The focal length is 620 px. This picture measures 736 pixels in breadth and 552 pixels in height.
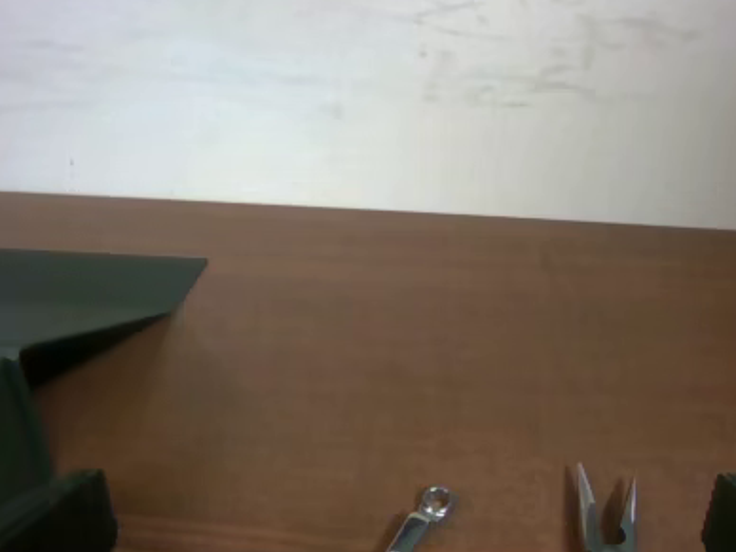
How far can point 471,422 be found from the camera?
359 millimetres

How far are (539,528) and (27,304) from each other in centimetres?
38.9

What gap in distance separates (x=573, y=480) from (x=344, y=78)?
410 millimetres

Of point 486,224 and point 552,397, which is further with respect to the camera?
point 486,224

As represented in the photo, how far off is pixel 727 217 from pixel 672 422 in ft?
1.10

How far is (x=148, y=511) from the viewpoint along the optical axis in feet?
1.00

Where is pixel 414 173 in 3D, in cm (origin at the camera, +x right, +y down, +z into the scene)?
(4.8, -10.2, 61.3)

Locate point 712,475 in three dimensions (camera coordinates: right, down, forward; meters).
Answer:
(0.189, 0.109, 0.323)

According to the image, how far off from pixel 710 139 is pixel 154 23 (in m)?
0.53

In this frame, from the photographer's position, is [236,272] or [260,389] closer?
[260,389]

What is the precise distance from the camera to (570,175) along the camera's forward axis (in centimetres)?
59.6

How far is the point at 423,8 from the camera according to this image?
1.762ft

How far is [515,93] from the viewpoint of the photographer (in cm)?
56.4

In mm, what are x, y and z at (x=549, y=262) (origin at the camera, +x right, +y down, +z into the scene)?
(162, -12, 538)

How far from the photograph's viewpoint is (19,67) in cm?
59.5

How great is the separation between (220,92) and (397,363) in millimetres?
334

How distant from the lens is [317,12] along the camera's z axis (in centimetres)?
54.9

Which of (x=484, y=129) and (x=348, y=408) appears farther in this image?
(x=484, y=129)

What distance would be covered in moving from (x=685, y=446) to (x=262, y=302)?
0.999 ft

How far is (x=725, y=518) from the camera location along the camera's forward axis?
0.09 metres

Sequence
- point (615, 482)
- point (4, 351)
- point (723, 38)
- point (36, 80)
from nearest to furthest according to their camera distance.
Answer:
point (4, 351) → point (615, 482) → point (723, 38) → point (36, 80)

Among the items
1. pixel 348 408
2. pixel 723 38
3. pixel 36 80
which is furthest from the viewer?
pixel 36 80

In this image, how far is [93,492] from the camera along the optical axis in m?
0.09
